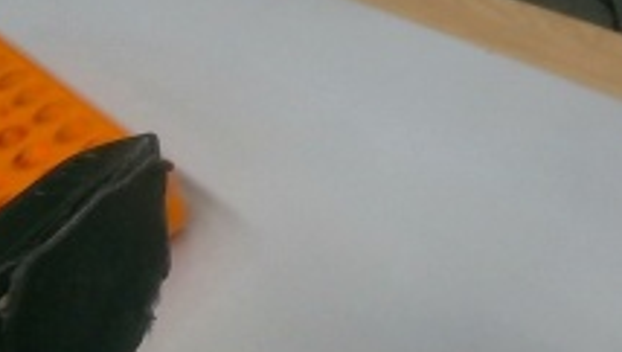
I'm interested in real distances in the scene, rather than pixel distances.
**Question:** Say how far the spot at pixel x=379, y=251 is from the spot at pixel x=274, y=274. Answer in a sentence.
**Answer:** The estimated distance from the spot at pixel x=274, y=274 to the spot at pixel x=379, y=251 is 52 millimetres.

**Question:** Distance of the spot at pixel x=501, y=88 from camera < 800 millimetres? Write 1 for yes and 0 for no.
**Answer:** 1

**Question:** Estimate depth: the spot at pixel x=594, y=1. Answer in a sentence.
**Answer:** From the viewpoint of this photo, the spot at pixel x=594, y=1 is 1510 millimetres away.

